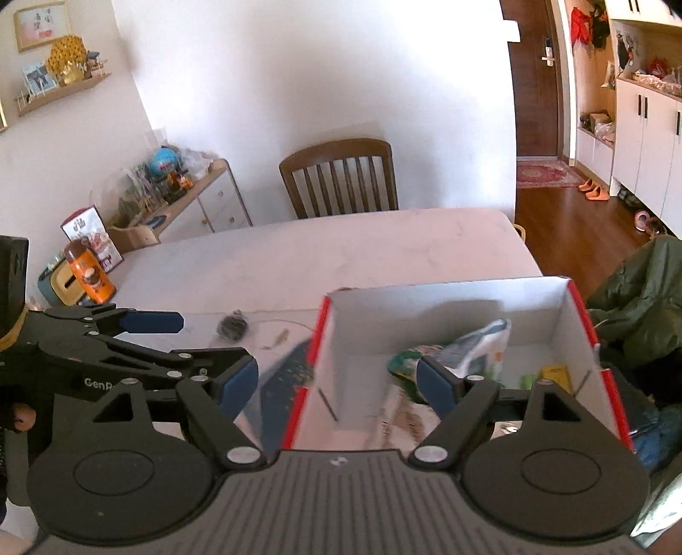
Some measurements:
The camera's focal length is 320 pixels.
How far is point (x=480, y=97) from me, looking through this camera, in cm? It's 101.3 cm away.
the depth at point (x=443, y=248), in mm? 544 mm.
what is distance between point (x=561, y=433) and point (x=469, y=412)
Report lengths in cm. Close to 2.5 cm.
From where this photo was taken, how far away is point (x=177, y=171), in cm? Looks like 122.9 cm.
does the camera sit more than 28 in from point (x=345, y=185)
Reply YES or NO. YES
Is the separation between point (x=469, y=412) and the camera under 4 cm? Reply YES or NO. NO
